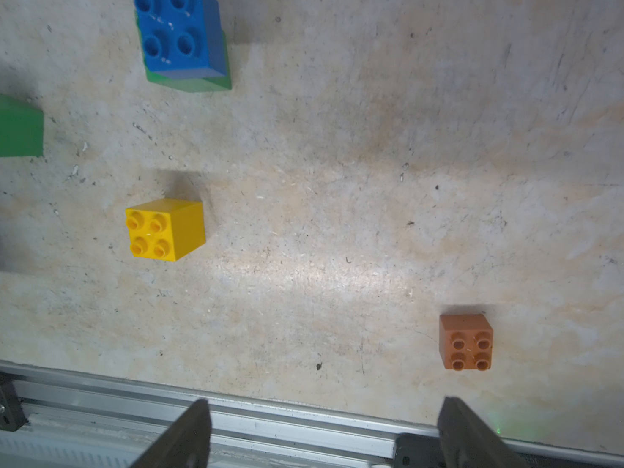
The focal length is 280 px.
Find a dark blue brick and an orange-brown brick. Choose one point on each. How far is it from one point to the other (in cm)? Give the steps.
Dark blue brick: at (178, 10), depth ≈ 12.8 cm
Orange-brown brick: at (466, 330), depth ≈ 19.9 cm
Offset across the image ≈ 22.5 cm
Depth offset = 19.9 - 12.8 = 7.1 cm
Total distance = √(offset across the image² + depth offset²) = √(22.5² + 7.1²) = 23.6 cm
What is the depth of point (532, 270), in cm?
19.9
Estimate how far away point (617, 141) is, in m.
0.169
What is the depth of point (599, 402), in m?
0.222
